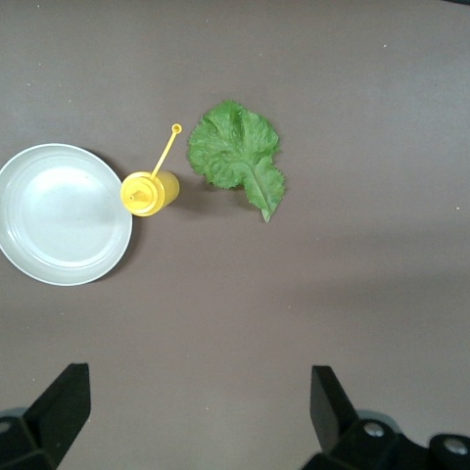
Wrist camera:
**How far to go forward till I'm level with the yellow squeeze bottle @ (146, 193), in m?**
~0.243 metres

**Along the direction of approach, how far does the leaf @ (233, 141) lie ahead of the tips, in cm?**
~36.7 centimetres

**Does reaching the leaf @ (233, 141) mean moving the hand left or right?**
Right

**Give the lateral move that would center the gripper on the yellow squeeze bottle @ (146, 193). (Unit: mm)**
73 millimetres left

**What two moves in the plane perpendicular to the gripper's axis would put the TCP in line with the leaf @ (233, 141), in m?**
0.021 metres right, 0.147 metres up

